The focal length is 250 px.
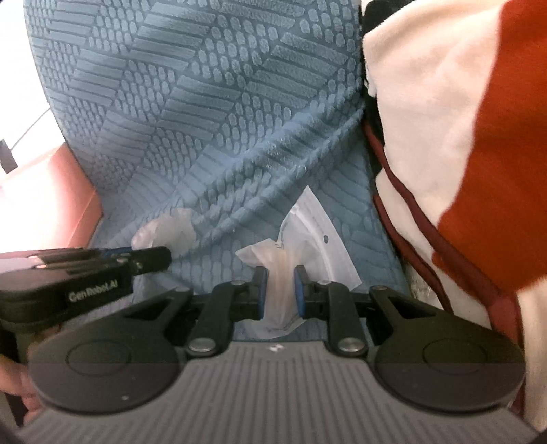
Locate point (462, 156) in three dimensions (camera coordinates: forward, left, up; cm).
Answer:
(10.3, -9.6, 2.9)

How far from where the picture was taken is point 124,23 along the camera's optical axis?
161mm

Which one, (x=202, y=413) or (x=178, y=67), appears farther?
(x=178, y=67)

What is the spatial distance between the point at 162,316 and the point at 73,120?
0.31m

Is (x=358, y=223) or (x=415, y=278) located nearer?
(x=415, y=278)

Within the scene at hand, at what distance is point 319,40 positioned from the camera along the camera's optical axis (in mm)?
186

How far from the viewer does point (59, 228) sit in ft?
0.73

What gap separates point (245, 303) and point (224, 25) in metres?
0.22

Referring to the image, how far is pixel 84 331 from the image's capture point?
0.05 metres

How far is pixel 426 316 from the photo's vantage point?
6.6cm

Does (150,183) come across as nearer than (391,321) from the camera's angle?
No

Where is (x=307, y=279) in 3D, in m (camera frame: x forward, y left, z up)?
(0.114, -0.014, -0.031)

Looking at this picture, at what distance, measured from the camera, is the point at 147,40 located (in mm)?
178

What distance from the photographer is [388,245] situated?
211mm

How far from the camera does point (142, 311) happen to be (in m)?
0.07

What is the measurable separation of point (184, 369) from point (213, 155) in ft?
0.79

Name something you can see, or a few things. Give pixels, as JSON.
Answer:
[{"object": "clear plastic bag", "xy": [301, 239]}]

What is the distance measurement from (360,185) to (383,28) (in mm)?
150
